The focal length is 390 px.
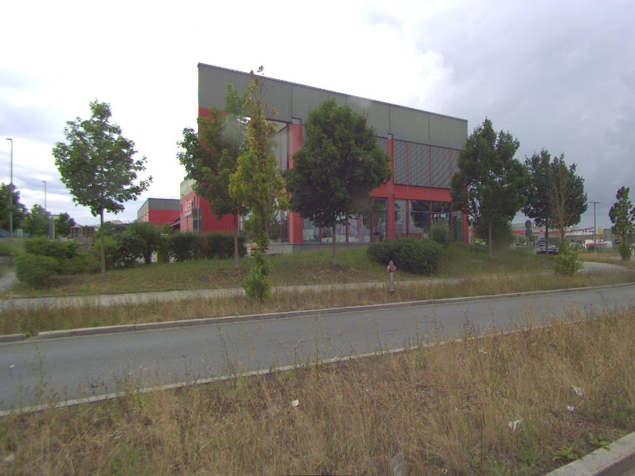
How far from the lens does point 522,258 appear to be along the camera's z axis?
88.6 ft

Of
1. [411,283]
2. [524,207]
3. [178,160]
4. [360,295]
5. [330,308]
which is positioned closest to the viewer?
[330,308]

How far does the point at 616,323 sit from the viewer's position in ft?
21.5

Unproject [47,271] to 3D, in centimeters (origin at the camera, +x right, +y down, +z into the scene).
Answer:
(-968, 115, 1416)

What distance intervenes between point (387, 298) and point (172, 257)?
554 inches

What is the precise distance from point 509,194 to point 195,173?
20610 millimetres

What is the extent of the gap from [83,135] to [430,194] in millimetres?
25642

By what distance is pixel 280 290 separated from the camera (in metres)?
11.8

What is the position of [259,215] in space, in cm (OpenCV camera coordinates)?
(-153, -56, 1035)

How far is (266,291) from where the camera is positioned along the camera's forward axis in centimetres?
1035

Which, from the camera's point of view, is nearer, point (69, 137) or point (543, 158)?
point (69, 137)

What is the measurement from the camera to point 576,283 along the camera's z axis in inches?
631

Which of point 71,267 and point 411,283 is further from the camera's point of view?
point 71,267

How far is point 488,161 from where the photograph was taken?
83.7 feet

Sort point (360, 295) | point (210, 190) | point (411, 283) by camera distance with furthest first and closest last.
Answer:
1. point (210, 190)
2. point (411, 283)
3. point (360, 295)

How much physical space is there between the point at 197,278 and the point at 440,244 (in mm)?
14697

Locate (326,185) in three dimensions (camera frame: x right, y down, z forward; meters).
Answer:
(0.45, -2.34, 18.20)

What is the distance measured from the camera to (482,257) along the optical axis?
2599cm

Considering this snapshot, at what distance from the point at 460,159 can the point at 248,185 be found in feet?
64.5

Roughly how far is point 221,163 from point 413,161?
780 inches

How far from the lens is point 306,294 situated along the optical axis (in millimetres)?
10559

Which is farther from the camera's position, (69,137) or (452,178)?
(452,178)

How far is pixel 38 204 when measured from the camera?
5049 cm
